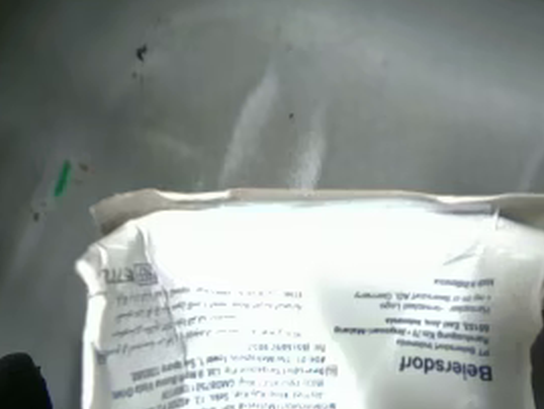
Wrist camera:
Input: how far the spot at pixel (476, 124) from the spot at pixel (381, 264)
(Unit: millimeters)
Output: ~34 millimeters
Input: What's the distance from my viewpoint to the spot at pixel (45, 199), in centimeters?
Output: ~12.4 centimeters
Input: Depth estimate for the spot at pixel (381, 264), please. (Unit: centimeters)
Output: ~10.2 centimeters
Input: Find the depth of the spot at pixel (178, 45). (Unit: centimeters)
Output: ~12.2 centimeters
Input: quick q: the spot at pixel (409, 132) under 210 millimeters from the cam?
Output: yes
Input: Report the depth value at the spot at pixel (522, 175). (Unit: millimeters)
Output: ~113 millimeters
